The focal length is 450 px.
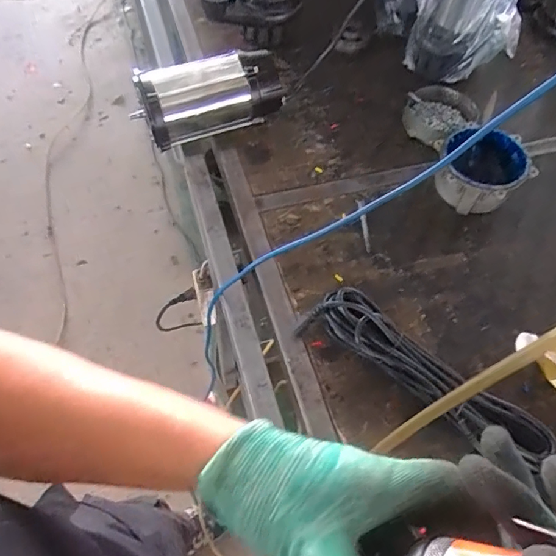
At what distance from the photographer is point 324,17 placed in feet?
4.957

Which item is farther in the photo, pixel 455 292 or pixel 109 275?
pixel 109 275

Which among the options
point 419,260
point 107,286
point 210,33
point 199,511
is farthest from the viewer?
point 107,286

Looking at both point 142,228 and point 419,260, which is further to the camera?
point 142,228

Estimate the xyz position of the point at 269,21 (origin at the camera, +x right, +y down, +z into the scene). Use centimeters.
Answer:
(-2.0, -57.4, 101.8)

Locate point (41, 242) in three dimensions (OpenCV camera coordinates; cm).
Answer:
(-90.7, -13.7, 174.6)

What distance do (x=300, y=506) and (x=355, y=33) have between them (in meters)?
1.116

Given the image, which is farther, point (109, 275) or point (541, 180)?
point (109, 275)

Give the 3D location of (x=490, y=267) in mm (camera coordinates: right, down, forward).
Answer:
(366, -18, 783)

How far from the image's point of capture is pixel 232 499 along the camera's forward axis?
0.242 metres

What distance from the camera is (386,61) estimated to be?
1082 mm

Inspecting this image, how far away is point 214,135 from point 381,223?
366 mm

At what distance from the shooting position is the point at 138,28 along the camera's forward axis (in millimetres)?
2281

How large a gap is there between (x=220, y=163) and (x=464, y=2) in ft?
1.866

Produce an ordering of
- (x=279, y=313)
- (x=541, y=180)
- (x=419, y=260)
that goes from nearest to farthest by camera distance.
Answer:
(x=279, y=313) < (x=419, y=260) < (x=541, y=180)

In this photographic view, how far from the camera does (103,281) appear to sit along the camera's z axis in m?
1.736

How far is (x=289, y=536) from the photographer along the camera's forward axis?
0.225 meters

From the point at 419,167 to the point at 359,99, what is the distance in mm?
236

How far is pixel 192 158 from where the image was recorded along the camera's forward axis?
912mm

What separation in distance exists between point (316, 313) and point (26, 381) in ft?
1.400

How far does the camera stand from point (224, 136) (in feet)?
2.937

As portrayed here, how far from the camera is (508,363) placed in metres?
0.259

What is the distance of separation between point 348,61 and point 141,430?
103.1 centimetres
